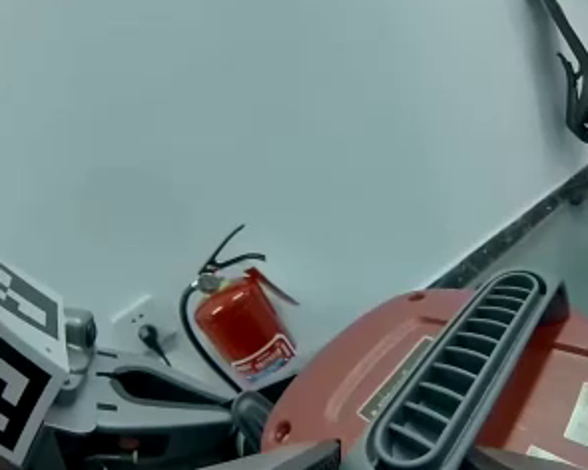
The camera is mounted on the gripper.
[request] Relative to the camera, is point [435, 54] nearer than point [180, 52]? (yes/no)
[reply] No
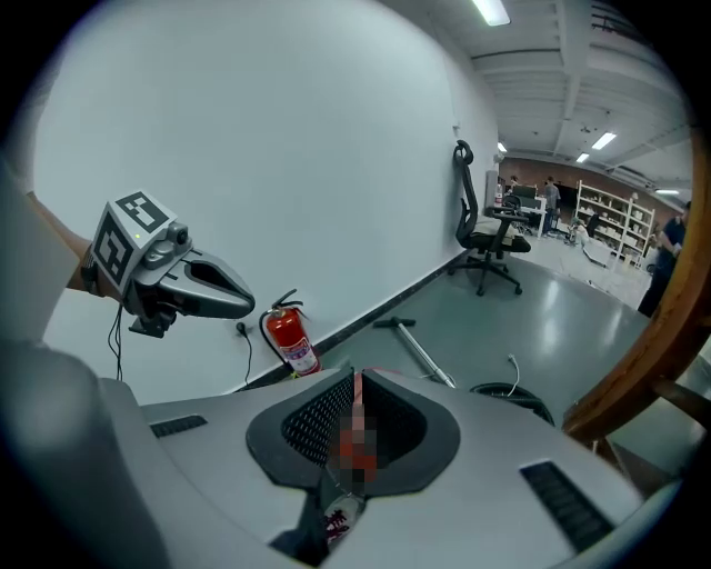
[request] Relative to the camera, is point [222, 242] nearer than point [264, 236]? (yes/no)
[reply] Yes
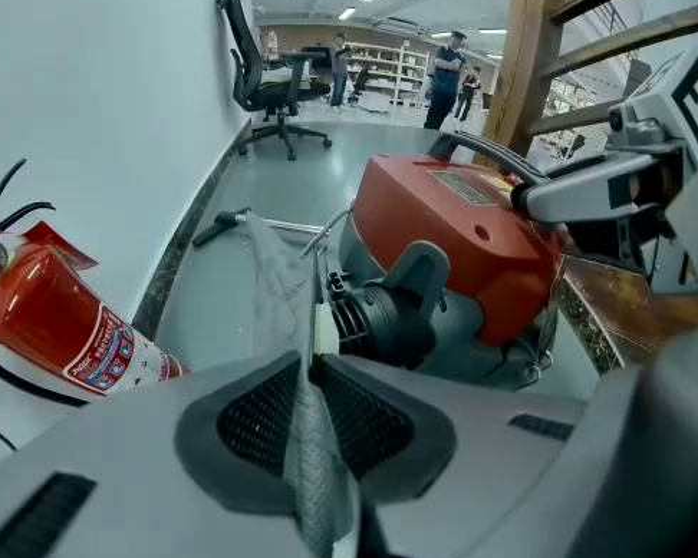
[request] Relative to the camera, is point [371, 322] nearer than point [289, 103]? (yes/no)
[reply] Yes
